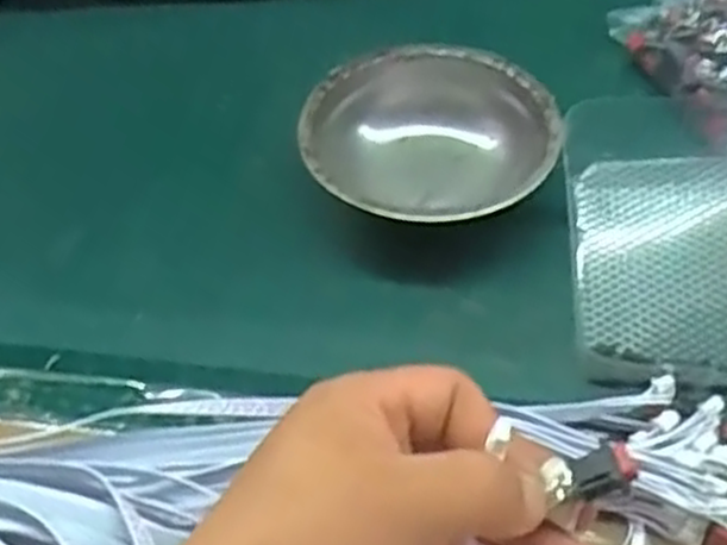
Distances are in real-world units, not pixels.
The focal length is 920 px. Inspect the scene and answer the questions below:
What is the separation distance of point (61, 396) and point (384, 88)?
0.221 metres

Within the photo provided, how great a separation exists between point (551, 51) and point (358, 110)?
161 millimetres

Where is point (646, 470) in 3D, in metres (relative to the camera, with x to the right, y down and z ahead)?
(0.103, 0.072, 0.344)

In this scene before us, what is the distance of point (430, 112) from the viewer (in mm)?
489

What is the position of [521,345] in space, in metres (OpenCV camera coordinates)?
(0.070, 0.032, 0.414)

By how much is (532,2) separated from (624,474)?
38.5 cm

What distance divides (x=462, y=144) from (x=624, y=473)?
26.6cm

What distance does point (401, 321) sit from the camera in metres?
0.433

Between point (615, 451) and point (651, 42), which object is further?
point (651, 42)

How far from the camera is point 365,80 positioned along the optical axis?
485 millimetres

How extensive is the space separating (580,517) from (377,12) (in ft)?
1.249

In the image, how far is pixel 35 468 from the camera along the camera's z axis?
35.7cm

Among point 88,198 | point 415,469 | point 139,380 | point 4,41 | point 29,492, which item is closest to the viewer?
point 415,469

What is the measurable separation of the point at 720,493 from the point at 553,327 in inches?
3.93

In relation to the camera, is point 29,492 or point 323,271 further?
point 323,271

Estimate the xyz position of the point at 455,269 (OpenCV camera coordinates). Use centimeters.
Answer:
(4.2, -0.2, 42.8)

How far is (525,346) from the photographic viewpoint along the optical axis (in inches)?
16.26

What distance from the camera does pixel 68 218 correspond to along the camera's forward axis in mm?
490

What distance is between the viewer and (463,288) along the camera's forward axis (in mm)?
427

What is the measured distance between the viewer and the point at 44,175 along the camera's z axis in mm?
509

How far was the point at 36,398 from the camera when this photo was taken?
1.352ft

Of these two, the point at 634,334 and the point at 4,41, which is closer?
the point at 634,334

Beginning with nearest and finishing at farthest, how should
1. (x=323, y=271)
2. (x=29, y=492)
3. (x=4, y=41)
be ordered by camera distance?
(x=29, y=492), (x=323, y=271), (x=4, y=41)
